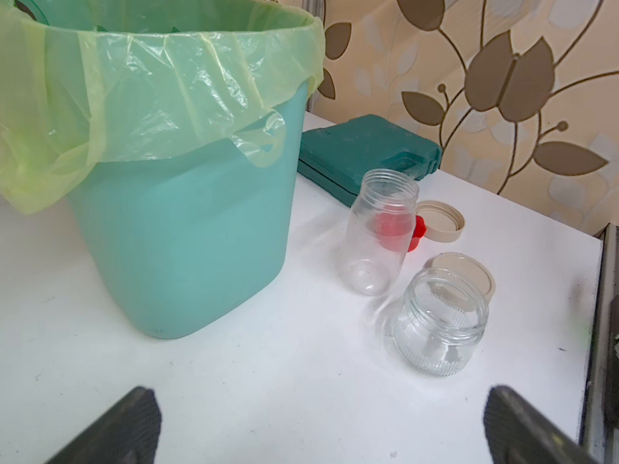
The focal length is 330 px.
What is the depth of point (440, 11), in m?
0.654
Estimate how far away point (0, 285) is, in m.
0.354
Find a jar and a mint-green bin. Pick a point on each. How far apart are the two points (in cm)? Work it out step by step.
Jar: pixel (381, 222), depth ≈ 34.6 cm
Mint-green bin: pixel (186, 220), depth ≈ 24.9 cm
Difference in the image plane ≈ 16.3 cm
Depth difference = 34.6 - 24.9 = 9.7 cm
Straight-line distance = √(difference in the image plane² + depth difference²) = √(16.3² + 9.7²) = 19.0 cm
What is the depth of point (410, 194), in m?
0.346
